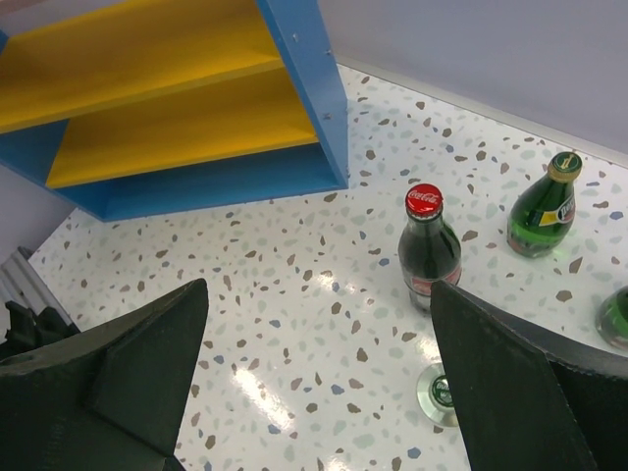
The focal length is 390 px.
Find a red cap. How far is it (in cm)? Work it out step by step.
Pixel: (424, 198)
Endpoints: (405, 201), (442, 201)
Size in the image = 442 - 405 = 37 px
Physical size ≈ 2.6 cm
Distance from the camera = focal length · physical size / size in the image = 390 · 2.6 / 37 = 27.4 cm
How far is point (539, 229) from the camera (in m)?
0.443
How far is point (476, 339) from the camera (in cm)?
10.5
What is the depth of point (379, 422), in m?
0.494
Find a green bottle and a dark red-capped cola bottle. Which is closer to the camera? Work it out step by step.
Green bottle: at (544, 211), depth ≈ 42.1 cm
Dark red-capped cola bottle: at (428, 244), depth ≈ 33.5 cm
Depths: 33.5 < 42.1
Closer to the camera: dark red-capped cola bottle
